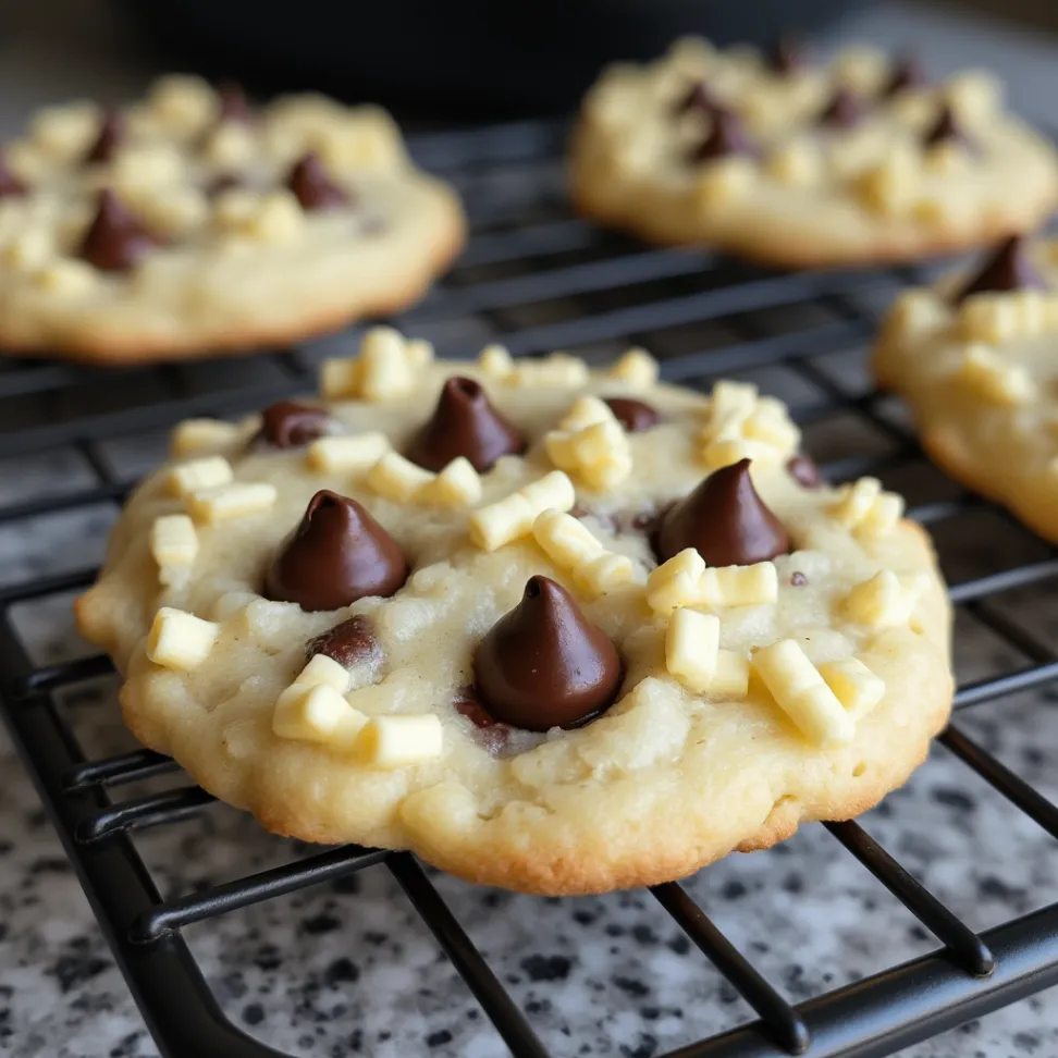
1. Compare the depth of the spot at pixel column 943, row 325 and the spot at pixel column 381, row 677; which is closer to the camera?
The spot at pixel column 381, row 677.
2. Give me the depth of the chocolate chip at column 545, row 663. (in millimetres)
186 millimetres.
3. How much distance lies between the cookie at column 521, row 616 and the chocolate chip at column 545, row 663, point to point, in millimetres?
4 millimetres.
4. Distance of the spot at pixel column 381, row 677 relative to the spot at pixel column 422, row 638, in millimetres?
6 millimetres.
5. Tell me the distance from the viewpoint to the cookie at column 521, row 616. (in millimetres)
187 millimetres.
